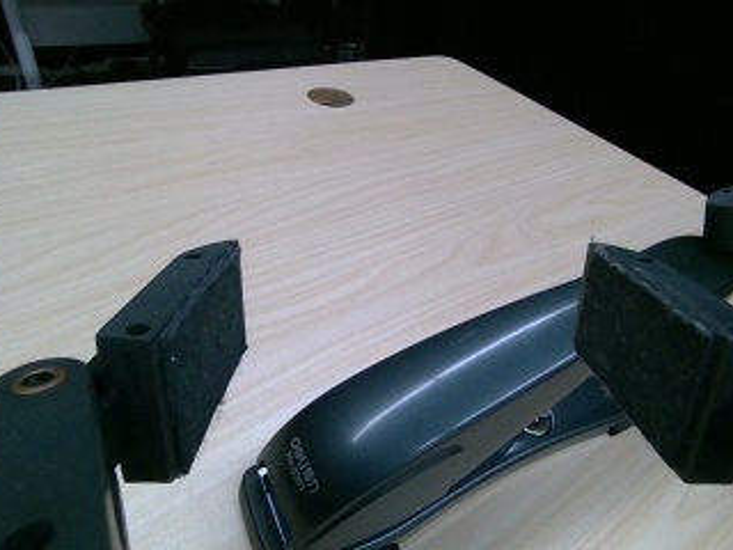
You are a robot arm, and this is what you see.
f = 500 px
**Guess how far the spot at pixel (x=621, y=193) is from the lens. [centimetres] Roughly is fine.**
about 46 cm

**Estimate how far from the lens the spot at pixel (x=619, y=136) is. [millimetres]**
about 1040 mm

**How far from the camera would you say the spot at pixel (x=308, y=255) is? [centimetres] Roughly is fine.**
about 32 cm

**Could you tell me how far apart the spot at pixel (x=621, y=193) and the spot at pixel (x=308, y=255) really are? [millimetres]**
about 313 mm

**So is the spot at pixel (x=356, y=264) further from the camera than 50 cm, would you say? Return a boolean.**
false

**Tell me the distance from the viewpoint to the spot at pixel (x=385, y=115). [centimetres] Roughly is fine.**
about 51 cm

